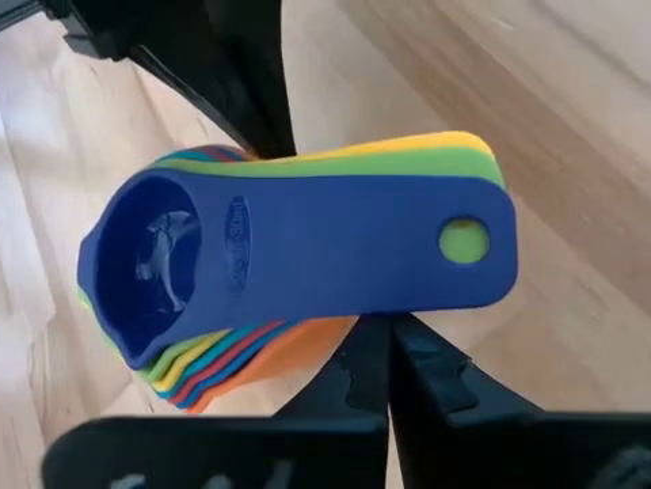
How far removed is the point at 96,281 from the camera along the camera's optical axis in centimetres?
14.2

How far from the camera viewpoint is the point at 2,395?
31.0 cm

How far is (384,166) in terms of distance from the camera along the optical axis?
10.6cm

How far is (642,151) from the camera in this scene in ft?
0.426

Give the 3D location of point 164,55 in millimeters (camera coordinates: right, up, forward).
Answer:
(-45, 53, 126)

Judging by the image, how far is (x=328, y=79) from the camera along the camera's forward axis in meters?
0.199

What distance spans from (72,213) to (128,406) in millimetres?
137

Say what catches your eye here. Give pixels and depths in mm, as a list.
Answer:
- blue cup (296, 257): 109 mm
- stacked handles (364, 310): 102 mm

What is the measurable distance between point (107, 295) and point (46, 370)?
0.628 feet

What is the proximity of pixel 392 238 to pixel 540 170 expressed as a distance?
75 millimetres

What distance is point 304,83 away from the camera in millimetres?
206

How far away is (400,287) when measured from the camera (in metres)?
0.100

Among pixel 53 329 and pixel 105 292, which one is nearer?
pixel 105 292

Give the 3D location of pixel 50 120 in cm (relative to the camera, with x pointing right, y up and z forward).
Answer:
(-20.3, 9.2, 33.4)

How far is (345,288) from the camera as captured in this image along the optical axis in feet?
0.341

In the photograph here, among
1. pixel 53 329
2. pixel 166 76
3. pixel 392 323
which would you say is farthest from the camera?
pixel 53 329

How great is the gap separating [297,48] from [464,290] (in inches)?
6.37

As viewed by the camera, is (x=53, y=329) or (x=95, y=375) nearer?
(x=95, y=375)
